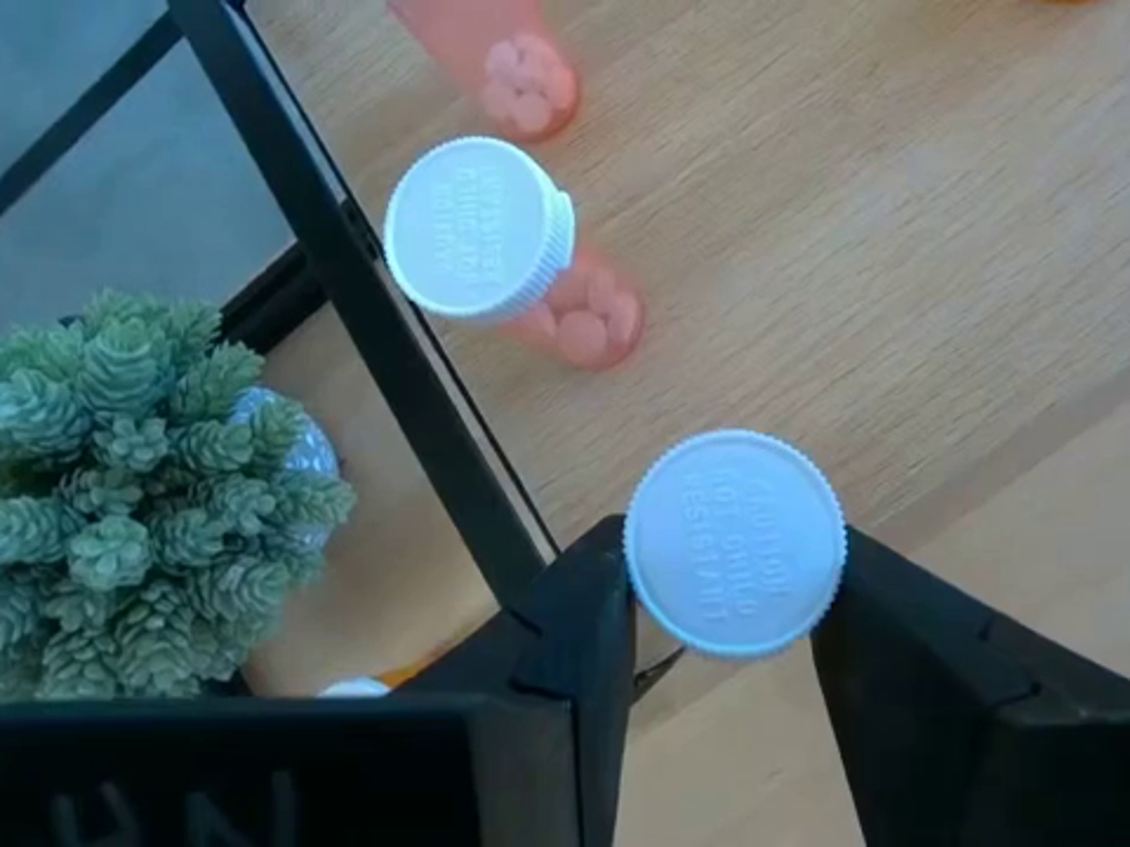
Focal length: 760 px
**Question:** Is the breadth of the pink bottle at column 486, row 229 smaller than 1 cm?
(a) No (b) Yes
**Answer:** a

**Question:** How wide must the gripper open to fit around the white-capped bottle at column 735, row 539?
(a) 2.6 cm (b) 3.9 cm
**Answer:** a

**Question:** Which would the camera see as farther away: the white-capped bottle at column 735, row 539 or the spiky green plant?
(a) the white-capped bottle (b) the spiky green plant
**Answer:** b

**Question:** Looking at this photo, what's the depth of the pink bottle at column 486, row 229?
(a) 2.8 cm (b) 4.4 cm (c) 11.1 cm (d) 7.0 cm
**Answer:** c

